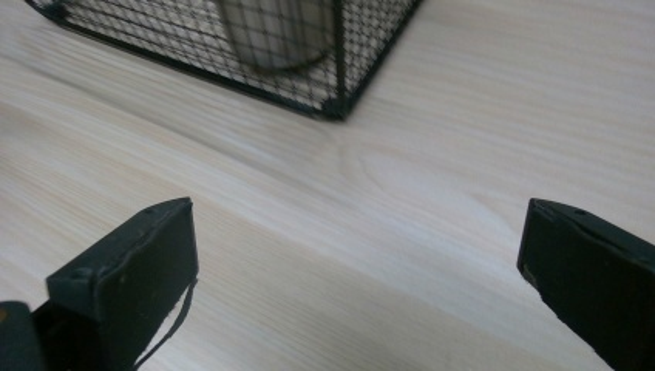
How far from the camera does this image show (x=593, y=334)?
0.07 metres

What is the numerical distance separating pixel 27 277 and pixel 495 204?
0.862ft

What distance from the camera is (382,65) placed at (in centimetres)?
25.5

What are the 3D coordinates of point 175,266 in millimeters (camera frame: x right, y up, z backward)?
(-32, -17, -71)

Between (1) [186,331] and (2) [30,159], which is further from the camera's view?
(2) [30,159]

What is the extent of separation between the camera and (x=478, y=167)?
7.96 inches

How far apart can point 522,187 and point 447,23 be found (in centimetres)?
16.1

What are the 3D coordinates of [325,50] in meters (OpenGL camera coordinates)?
(-0.001, 0.098, -0.244)

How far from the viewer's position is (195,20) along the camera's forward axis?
0.30 metres

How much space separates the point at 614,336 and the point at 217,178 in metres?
0.19

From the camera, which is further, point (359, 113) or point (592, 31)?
point (592, 31)

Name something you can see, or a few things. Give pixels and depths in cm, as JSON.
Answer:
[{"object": "cup", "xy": [272, 34], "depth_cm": 22.0}]

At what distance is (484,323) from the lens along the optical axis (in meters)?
0.16

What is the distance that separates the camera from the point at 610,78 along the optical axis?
236 mm

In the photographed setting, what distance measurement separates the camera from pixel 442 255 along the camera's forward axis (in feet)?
0.58

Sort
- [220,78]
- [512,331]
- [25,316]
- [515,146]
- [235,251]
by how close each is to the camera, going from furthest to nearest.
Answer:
[220,78] → [515,146] → [235,251] → [512,331] → [25,316]

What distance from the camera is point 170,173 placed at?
8.43 inches

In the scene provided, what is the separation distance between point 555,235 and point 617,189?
162mm
